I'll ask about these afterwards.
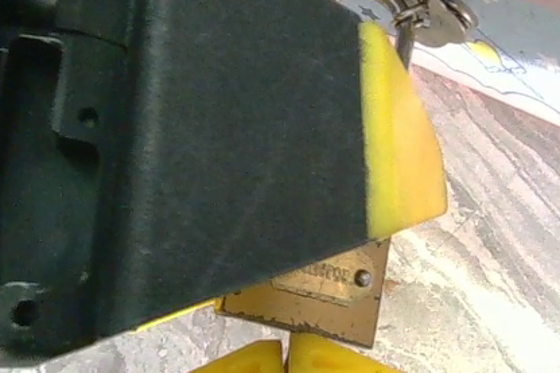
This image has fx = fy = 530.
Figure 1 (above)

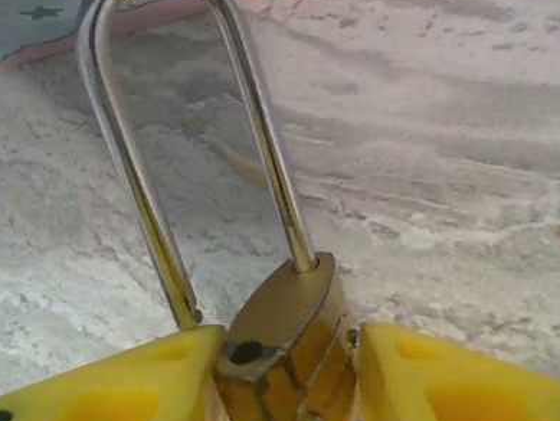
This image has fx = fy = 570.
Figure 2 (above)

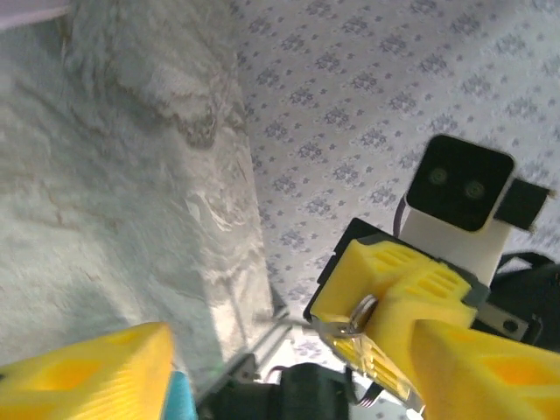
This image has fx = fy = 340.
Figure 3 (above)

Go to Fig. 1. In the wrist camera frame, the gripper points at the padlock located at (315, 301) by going up.
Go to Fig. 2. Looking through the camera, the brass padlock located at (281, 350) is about 8 centimetres away.
